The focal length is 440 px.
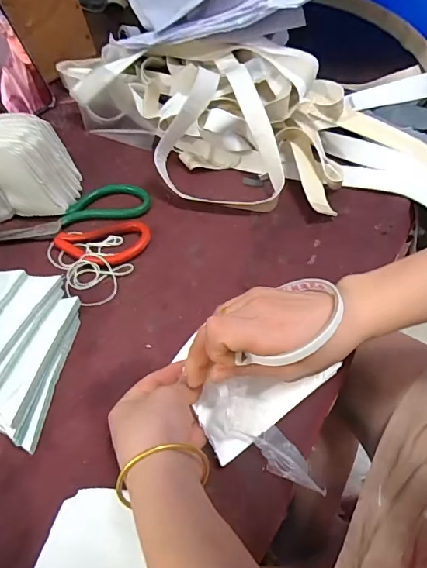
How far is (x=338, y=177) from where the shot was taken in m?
0.503

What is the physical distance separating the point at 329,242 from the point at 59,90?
0.488 meters

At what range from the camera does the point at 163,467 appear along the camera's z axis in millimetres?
244

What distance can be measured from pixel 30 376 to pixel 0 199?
233 mm

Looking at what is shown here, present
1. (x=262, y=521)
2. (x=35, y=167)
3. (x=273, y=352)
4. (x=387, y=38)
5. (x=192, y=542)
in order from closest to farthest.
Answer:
(x=192, y=542) → (x=273, y=352) → (x=262, y=521) → (x=35, y=167) → (x=387, y=38)

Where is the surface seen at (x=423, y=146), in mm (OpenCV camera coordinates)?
(246, -160, 512)

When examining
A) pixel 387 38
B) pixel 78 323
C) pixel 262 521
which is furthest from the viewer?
pixel 387 38

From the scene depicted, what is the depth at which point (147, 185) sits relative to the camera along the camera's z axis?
53.6cm

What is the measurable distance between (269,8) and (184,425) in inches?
17.85

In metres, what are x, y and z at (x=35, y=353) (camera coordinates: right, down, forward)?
(-0.153, 0.062, 0.384)

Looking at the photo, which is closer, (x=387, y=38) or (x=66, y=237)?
(x=66, y=237)

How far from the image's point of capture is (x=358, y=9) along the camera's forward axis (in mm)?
633

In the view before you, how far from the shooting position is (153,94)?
578 millimetres

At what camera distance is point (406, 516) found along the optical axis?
0.364 metres

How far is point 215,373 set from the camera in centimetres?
30.7

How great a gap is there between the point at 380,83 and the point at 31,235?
0.451 meters

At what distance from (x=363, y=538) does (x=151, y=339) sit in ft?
0.888

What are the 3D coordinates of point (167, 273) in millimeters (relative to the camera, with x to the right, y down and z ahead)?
(-47, -9, 461)

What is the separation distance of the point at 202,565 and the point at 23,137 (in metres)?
0.440

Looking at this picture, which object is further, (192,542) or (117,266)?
(117,266)

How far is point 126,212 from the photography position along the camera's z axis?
50.8cm

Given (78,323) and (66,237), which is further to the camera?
(66,237)

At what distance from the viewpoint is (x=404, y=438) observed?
40.2cm
